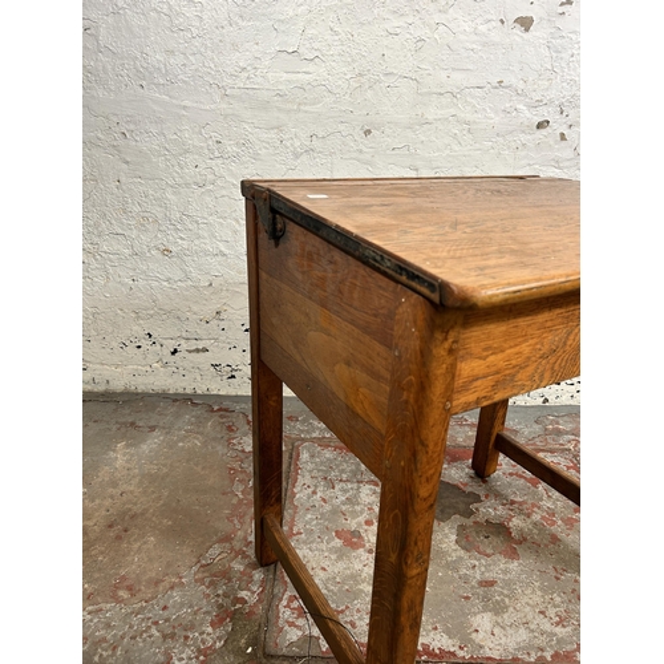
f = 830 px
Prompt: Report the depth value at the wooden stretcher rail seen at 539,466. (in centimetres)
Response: 167.8 cm

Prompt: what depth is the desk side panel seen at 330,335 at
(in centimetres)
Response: 111.2 cm

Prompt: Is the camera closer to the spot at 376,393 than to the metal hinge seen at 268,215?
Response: Yep

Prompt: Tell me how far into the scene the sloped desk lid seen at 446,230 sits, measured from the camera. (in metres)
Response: 1.066 m

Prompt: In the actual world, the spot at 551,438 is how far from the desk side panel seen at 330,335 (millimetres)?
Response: 1067 mm

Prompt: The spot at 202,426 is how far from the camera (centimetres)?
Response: 198.7 cm

